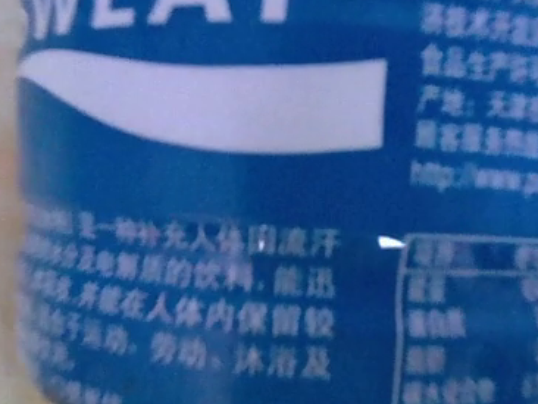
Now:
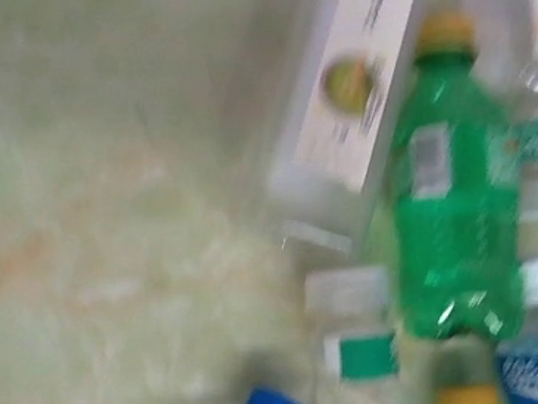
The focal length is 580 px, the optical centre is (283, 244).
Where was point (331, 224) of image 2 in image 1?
out of view
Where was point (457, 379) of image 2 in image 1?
out of view
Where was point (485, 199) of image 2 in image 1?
out of view
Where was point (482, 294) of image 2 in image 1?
out of view
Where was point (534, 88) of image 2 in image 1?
out of view
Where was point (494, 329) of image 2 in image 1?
out of view
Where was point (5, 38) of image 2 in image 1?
out of view
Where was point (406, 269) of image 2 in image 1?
out of view
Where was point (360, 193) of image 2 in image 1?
out of view
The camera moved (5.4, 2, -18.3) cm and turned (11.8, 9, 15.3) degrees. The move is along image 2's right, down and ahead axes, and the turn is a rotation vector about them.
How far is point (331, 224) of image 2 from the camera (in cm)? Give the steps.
Same point in image 1: out of view, so can't triangulate
Depth by eye ≈ 24.4 cm
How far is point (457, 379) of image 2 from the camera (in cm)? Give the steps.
Same point in image 1: out of view, so can't triangulate
Depth by eye ≈ 31.0 cm
